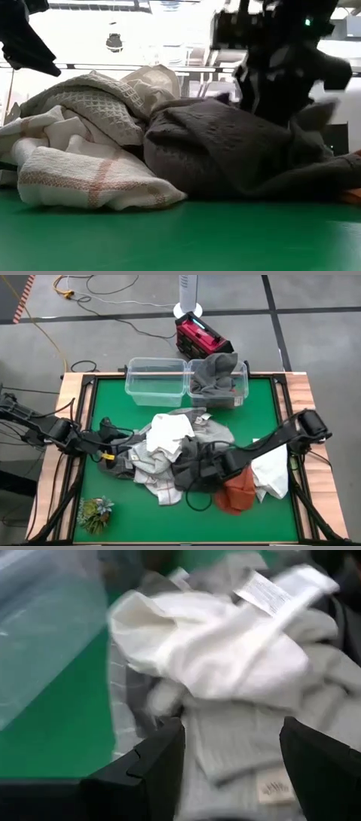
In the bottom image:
Operator: Euclidean distance, fingertips → the light grey-and-white towel near (229, 738), in m? Format: JSON
Robot: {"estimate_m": 0.105}
